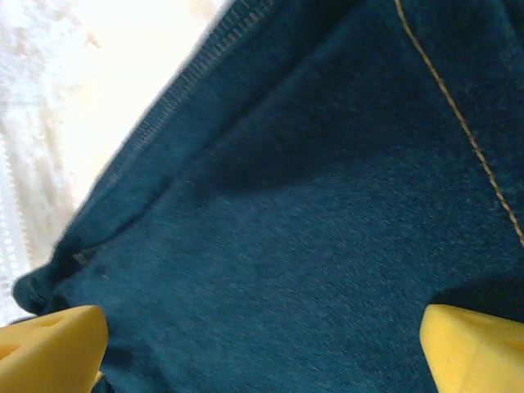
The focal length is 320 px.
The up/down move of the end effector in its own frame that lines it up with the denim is 0.03 m up.
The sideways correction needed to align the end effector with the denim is 0.02 m right.
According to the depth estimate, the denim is 0.11 m from the camera.
